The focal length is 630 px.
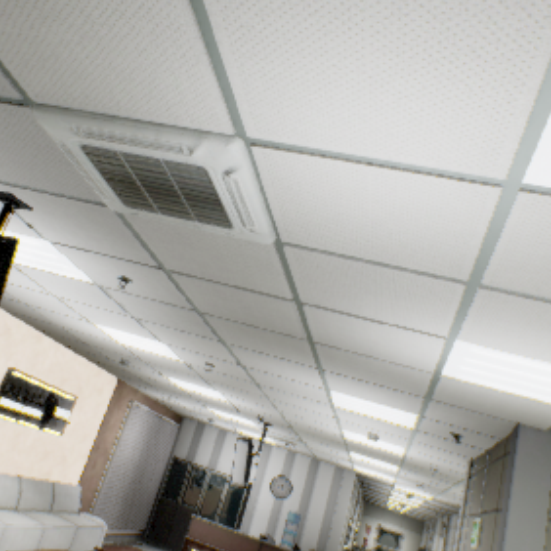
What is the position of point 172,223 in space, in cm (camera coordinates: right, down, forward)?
(-58, -30, 341)

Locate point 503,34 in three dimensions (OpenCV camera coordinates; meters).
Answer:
(0.57, -0.62, 1.56)

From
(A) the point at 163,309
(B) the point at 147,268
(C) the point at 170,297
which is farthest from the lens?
(A) the point at 163,309

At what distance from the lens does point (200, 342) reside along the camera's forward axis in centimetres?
676

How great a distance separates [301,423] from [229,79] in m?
9.18

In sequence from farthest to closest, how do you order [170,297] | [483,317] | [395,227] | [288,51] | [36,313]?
[36,313] → [170,297] → [483,317] → [395,227] → [288,51]

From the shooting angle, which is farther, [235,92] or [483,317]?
[483,317]

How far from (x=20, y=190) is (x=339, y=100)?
254cm

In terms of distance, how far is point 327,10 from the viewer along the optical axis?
1.64m

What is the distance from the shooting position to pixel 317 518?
669 inches

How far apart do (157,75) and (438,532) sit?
2553cm

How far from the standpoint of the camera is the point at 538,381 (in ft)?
14.3

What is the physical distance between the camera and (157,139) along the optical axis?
254 centimetres

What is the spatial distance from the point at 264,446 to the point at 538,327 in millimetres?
15098

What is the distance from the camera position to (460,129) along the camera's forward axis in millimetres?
1985

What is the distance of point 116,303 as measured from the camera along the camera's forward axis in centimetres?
618

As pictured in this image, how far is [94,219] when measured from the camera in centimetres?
390

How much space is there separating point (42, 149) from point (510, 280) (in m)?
2.37

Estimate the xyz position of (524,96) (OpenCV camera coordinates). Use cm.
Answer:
(69, -51, 176)

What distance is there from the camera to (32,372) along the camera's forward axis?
1032 centimetres

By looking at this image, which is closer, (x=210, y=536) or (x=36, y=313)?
(x=36, y=313)

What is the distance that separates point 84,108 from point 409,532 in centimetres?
3420

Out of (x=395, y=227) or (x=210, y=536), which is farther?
(x=210, y=536)
